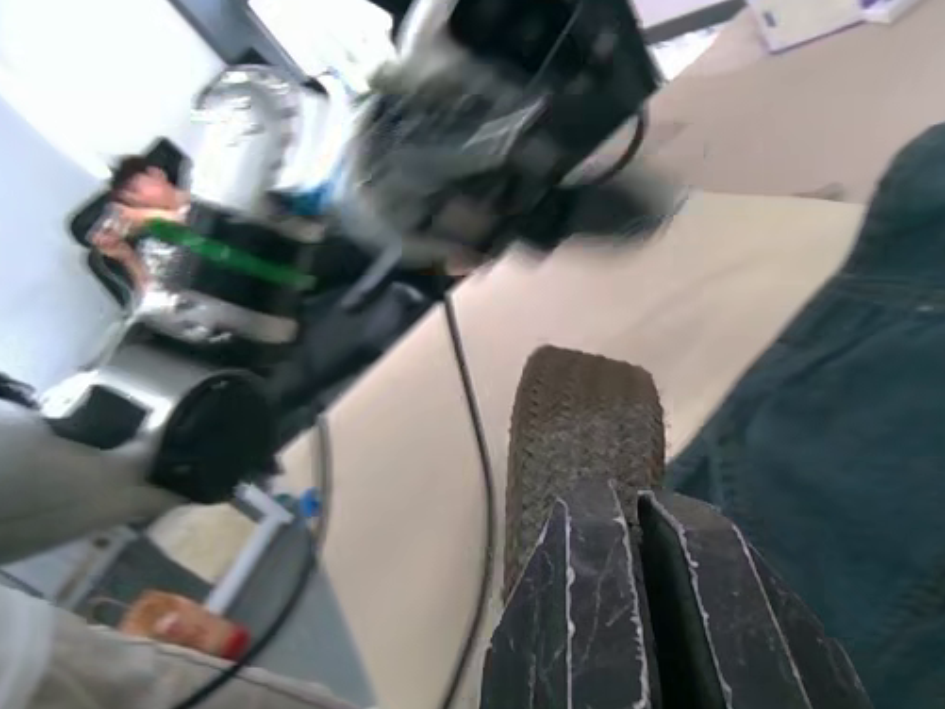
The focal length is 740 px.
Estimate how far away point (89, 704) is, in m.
0.60
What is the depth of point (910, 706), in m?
0.22
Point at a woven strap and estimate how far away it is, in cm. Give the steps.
Location: (583, 417)
Opposite edges: (506, 471), (660, 476)
Apparent span = √((660 - 506)² + (476 - 471)²) = 154 px
True span ≈ 2.6 cm
Depth = focal length × true span / apparent span = 740 × 2.6 / 154 = 12.5 cm
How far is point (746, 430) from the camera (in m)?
0.33
